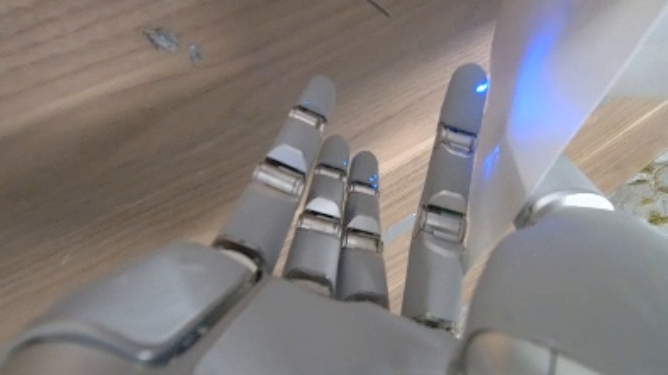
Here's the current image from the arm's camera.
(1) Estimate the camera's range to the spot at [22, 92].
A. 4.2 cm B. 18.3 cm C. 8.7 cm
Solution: B.
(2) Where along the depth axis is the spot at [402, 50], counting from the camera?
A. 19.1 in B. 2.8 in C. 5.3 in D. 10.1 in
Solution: D.
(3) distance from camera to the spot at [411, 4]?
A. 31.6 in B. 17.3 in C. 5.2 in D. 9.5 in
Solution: D.
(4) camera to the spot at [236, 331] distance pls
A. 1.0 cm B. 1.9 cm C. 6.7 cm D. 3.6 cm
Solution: C.
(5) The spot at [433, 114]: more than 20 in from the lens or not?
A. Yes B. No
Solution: B.
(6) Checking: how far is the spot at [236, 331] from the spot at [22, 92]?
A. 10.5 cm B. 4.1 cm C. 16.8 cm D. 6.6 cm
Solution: C.
